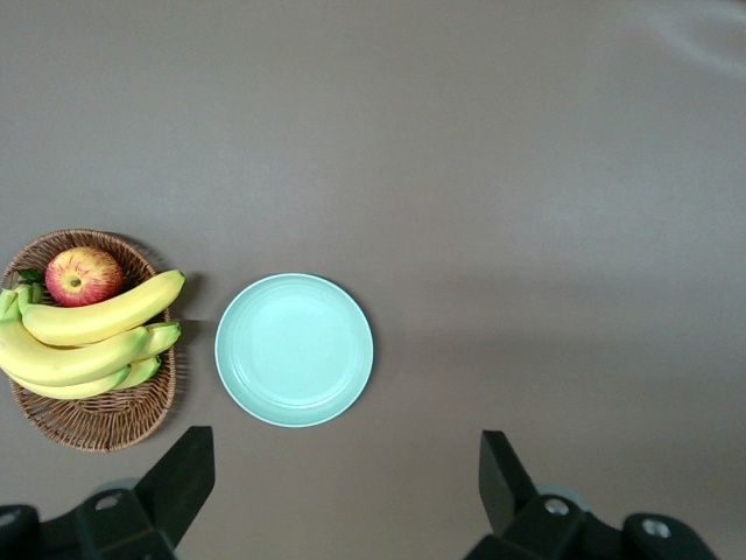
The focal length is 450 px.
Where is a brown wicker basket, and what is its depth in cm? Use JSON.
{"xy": [93, 424], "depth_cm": 57.8}
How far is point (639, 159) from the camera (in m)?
0.578
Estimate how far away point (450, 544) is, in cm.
63.1
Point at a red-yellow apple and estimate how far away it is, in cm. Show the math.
Position in the image: (84, 275)
Edges: (76, 248), (90, 303)
Span in pixels = √((90 − 76)² + (303 − 248)²) = 57 px
Physical span ≈ 6.4 cm
Depth = focal length × physical span ÷ span in pixels = 450 × 6.4 ÷ 57 = 50.5 cm
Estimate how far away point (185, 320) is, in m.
0.583
